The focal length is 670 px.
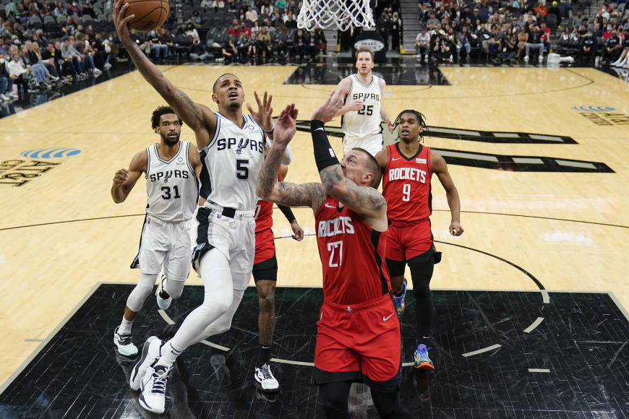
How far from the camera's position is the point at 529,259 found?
674cm

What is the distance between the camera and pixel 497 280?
6273 millimetres

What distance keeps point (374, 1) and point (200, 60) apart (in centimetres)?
1375

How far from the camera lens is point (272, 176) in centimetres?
336

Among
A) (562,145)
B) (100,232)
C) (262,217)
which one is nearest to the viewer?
(262,217)

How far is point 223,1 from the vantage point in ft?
89.8

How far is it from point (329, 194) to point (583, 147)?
9.26 m

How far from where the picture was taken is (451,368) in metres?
4.80

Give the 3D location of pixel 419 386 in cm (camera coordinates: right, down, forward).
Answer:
(72, 121, 458)

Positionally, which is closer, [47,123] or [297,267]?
[297,267]

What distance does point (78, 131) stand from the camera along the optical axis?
1263cm

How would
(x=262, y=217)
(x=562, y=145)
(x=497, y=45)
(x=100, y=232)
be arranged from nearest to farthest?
(x=262, y=217), (x=100, y=232), (x=562, y=145), (x=497, y=45)

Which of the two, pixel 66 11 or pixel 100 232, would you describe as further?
pixel 66 11

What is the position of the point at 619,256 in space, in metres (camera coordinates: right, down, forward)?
(3.13, 0.48, 6.85)

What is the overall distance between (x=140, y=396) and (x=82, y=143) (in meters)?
8.31

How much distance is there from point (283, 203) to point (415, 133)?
1.76m

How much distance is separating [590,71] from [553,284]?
1679 centimetres

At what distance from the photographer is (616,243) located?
7189 millimetres

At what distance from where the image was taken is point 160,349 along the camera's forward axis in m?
4.37

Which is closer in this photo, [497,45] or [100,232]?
[100,232]

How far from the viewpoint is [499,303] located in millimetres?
5781

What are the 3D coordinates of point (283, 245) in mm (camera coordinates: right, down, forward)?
(-340, 387, 7204)

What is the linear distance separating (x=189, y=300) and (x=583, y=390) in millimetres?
3222
